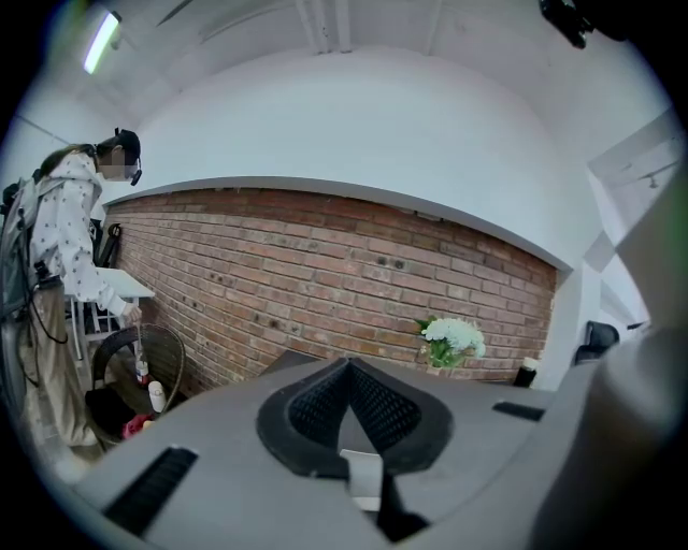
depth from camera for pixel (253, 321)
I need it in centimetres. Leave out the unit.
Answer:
64.6
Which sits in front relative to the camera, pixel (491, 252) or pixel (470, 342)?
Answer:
pixel (470, 342)
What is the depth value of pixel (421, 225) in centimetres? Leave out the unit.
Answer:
62.9
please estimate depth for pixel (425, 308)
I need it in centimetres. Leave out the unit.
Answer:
60.7
